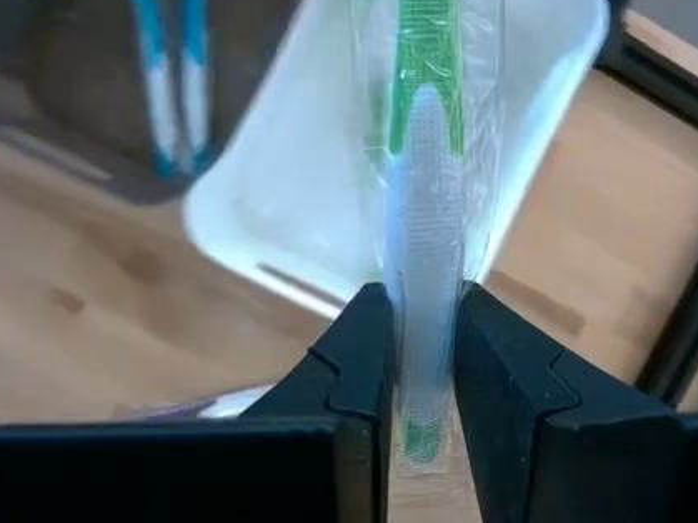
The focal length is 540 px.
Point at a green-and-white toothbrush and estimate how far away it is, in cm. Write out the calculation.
Position in the image: (425, 145)
Edges: (389, 193), (463, 194)
Span in the image = √((463 − 389)² + (194 − 193)²) = 74 px
True span ≈ 1.4 cm
Depth = focal length × true span ÷ span in the image = 540 × 1.4 ÷ 74 = 10.2 cm
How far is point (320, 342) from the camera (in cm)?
7.7
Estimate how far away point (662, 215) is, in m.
0.347
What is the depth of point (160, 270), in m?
0.321
